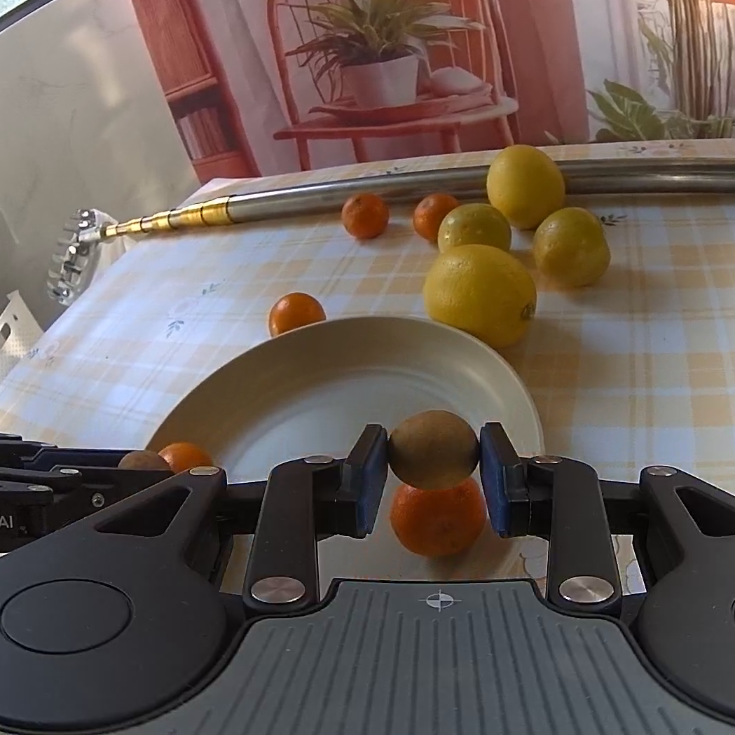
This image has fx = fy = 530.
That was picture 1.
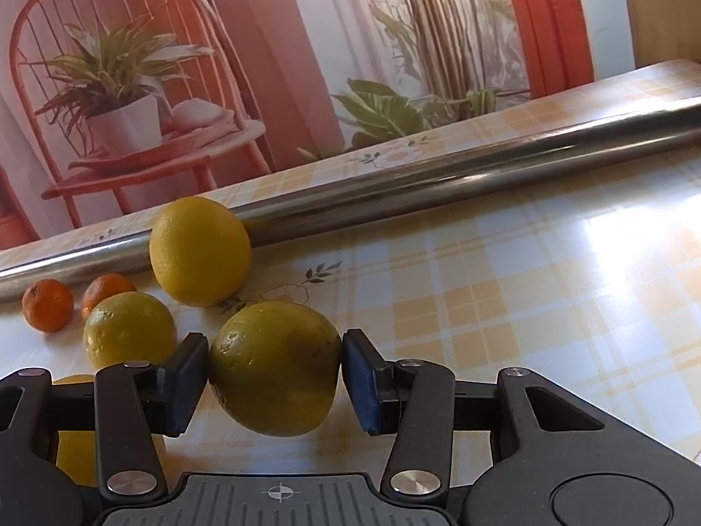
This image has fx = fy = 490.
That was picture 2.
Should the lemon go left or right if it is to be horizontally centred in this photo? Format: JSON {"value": "right"}
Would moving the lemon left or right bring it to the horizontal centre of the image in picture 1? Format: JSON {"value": "left"}
